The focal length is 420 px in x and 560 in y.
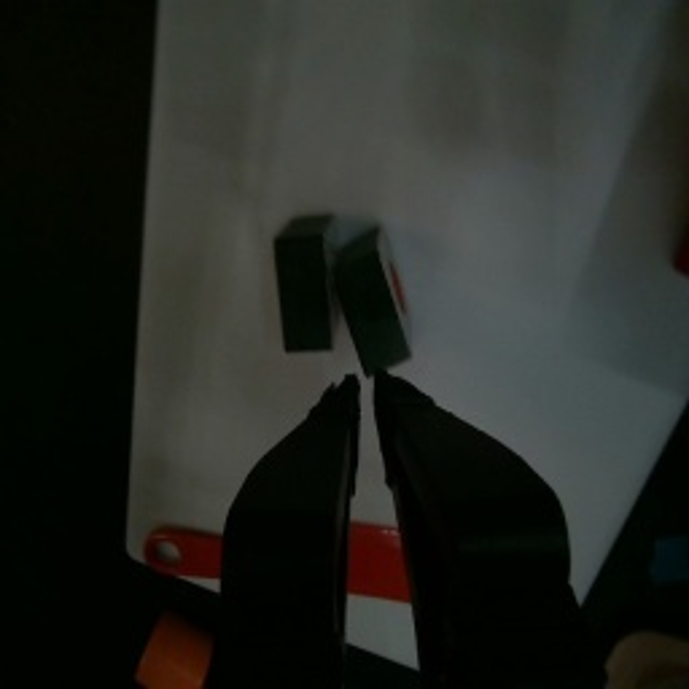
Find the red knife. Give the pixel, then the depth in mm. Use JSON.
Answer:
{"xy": [203, 553], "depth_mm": 274}

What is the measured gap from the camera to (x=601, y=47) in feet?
0.540

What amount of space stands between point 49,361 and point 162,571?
125mm

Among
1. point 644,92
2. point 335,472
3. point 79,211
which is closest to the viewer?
point 335,472

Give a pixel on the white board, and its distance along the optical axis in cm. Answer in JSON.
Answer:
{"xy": [512, 162], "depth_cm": 18.1}

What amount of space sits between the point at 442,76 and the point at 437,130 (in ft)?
0.052

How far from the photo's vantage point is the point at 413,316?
0.209 metres

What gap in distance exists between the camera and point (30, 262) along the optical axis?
23.0cm

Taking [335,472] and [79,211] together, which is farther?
[79,211]

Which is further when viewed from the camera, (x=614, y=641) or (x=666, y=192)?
(x=614, y=641)

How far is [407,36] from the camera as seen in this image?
173mm

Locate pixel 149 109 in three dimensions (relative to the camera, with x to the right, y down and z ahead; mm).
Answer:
(-93, -83, 197)

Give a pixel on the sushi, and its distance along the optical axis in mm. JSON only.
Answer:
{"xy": [345, 286], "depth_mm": 184}

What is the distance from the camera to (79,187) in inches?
8.41

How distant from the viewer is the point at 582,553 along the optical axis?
0.237 metres

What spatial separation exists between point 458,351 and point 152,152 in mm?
167

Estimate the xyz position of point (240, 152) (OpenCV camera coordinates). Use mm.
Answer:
(-50, -68, 197)

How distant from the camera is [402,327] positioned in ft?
0.605

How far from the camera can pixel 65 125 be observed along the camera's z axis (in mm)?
205

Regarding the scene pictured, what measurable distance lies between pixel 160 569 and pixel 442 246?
24.4 cm
